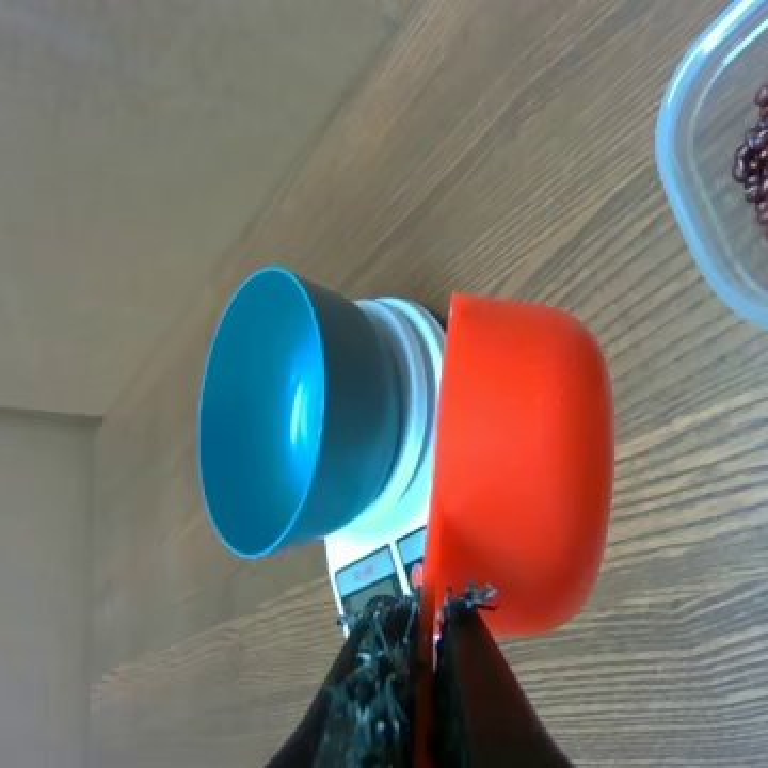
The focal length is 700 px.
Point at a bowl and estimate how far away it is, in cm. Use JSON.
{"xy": [299, 412], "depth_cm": 47.8}
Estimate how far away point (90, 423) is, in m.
1.06
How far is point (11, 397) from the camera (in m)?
0.94
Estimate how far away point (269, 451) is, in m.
0.47
